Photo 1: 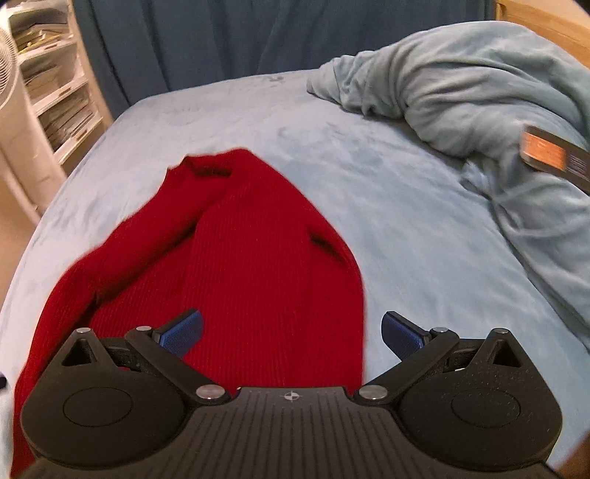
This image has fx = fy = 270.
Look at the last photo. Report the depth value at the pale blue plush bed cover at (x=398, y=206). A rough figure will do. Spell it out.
Forty-two centimetres
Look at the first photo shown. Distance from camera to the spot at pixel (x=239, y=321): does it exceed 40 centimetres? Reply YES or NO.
NO
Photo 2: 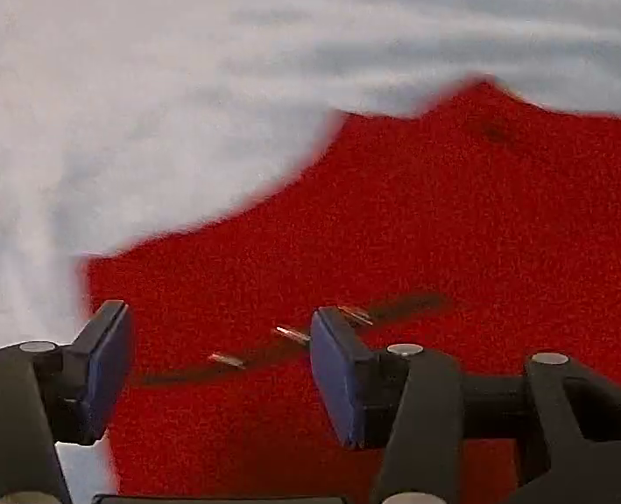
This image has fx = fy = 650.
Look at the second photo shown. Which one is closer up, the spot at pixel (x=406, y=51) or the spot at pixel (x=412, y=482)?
The spot at pixel (x=412, y=482)
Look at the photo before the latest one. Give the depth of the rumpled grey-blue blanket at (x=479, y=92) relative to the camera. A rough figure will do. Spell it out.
Thirty-six centimetres
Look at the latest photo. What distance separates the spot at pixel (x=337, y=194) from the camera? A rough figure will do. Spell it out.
Thirty-seven centimetres
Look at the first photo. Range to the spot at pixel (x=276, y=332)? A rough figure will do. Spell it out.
Twenty-eight centimetres
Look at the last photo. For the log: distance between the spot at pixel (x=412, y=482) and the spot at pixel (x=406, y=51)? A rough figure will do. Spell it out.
Forty centimetres
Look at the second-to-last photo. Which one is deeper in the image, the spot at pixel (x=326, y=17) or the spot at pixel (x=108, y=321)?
The spot at pixel (x=326, y=17)
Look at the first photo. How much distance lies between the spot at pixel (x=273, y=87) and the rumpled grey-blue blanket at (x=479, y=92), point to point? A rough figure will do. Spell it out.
Seventy-six centimetres
